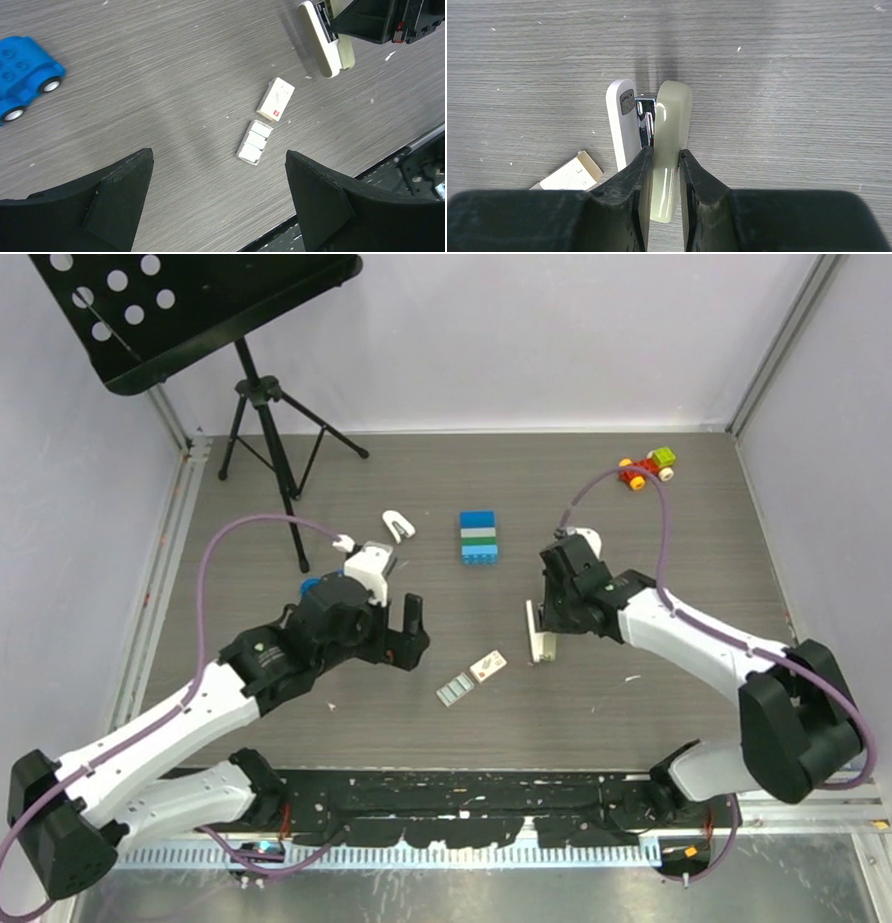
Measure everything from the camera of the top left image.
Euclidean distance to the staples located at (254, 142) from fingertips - 0.165 m.
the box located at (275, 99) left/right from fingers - Right 0.078 m.
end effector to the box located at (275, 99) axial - 0.148 m.
